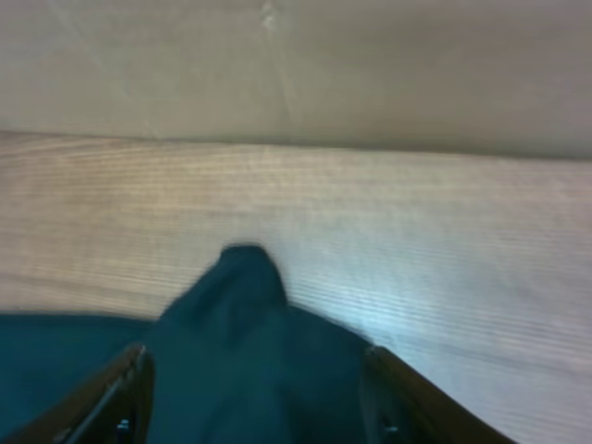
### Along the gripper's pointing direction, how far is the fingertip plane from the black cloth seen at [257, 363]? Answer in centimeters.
15.7

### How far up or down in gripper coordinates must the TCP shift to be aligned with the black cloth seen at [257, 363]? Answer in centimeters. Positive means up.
-15.1

